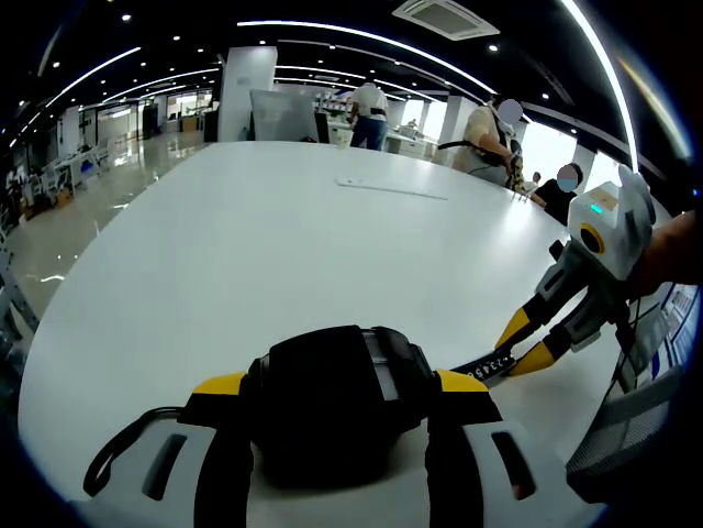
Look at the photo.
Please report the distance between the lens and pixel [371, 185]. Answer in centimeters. The depth is 53.4 cm.
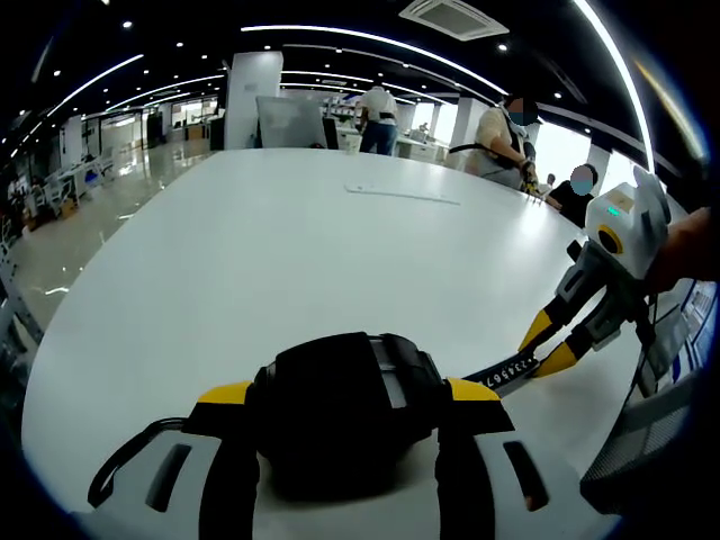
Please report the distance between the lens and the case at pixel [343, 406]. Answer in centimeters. The depth is 7.2 cm.
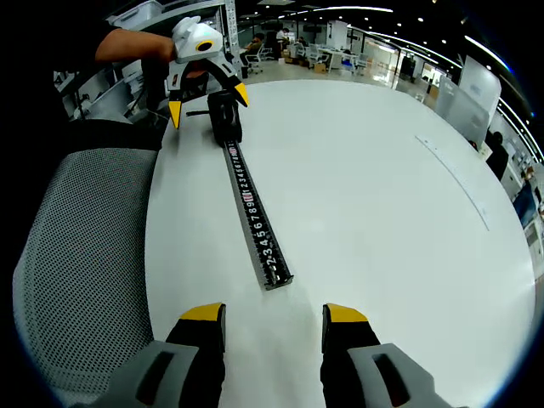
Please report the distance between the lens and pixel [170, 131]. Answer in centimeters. The depth is 33.0 cm.
